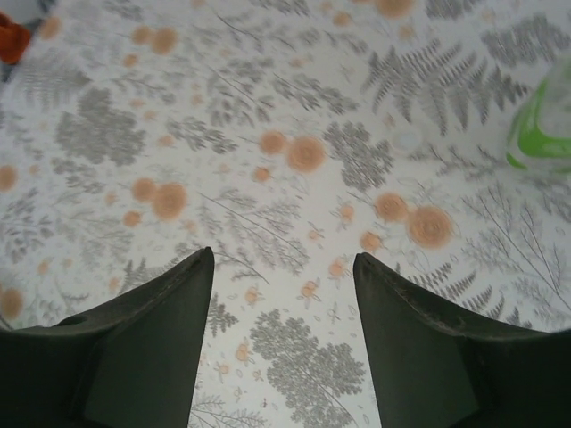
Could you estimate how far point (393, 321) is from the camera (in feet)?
0.308

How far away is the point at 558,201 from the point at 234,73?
0.364 metres

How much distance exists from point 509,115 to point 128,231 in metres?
0.436

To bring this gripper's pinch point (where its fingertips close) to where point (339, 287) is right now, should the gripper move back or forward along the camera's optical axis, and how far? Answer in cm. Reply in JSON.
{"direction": "forward", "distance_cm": 19.9}

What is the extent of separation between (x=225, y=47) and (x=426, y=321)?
0.441 m

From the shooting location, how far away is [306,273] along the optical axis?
1.182 ft

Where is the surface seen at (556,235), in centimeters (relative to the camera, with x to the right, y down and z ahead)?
(23.6, 2.0, 30.4)

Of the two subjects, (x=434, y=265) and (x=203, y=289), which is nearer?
(x=203, y=289)

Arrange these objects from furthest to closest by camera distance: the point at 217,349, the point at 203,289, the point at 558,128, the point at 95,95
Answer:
the point at 95,95 → the point at 217,349 → the point at 558,128 → the point at 203,289

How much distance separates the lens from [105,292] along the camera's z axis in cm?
42.5

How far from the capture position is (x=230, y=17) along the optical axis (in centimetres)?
44.2

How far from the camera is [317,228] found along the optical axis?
0.365 meters

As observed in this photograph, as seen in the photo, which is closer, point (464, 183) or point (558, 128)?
point (558, 128)

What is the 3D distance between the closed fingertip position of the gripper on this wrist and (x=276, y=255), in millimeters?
225

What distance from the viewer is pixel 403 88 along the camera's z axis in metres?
0.364

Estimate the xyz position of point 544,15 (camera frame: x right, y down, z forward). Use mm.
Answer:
(249, -191, 337)

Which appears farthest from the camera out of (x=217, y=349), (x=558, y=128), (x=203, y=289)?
(x=217, y=349)

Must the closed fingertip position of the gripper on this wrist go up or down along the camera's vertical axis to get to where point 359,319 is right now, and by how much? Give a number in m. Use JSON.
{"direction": "down", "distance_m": 0.084}

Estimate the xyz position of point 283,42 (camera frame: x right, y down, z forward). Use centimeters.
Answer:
(-0.5, -20.2, 41.4)

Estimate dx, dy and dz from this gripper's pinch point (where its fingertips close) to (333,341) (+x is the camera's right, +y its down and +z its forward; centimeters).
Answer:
(4.7, 10.7, 19.2)

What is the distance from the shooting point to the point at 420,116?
35.4cm

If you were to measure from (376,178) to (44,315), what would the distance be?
1.459ft

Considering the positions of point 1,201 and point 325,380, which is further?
point 1,201

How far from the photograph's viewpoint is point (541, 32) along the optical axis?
13.21 inches

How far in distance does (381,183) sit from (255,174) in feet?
0.451

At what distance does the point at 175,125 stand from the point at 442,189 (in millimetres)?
318

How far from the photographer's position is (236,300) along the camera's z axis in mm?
376
